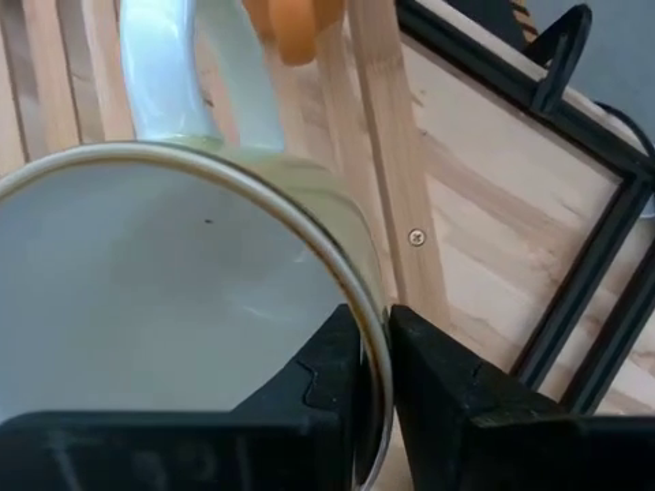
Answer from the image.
(1) From the middle of the image, which direction, right or left, should a sideways sweep go so that it reaches the border having never met the empty pale green mug at [150, 285]?
Solution: right
(2) In a per-half count of items, which half's total, right or left, does the empty pale green mug at [150, 285] add to?
Solution: left
(3) Would turning the camera left swing it away from or toward the rack at [2, 82]?
Solution: toward
